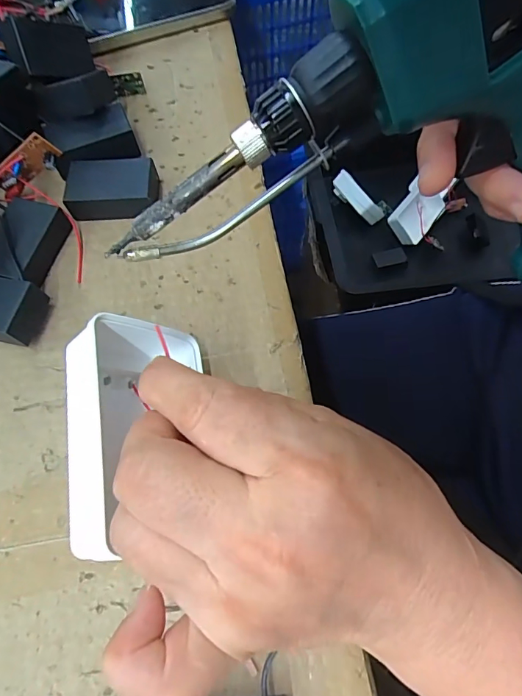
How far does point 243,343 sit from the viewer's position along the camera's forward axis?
22.1 centimetres

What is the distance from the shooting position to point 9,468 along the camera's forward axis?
0.20 metres

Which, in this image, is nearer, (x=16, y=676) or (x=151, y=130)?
(x=16, y=676)

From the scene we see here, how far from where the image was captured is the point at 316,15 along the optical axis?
105.3 cm

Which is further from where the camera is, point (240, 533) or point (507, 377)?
point (507, 377)

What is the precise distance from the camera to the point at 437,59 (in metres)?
0.13

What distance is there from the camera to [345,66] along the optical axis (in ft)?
0.42

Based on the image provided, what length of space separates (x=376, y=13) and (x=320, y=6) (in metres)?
1.15

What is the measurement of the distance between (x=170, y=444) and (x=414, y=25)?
0.451 feet

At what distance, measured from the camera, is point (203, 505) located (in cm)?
11.1

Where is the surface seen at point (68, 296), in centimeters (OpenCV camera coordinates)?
(-10.4, -2.8, 23.5)

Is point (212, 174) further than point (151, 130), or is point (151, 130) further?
point (151, 130)

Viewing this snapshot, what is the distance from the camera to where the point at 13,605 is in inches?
7.13

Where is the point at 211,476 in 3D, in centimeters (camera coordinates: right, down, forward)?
(-1.3, 3.4, 11.5)

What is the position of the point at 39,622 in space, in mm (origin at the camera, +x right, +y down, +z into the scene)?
(-91, 113, 179)

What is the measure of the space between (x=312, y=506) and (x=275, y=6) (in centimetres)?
119.2

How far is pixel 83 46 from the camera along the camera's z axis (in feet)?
0.92

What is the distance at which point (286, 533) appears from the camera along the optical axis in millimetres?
108

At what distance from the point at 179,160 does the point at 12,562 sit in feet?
0.75

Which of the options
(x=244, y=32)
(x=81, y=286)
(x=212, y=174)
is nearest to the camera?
(x=212, y=174)

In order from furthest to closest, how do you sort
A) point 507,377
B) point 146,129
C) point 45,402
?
point 507,377 → point 146,129 → point 45,402

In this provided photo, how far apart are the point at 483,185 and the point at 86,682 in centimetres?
25.5

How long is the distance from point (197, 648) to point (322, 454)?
62 millimetres
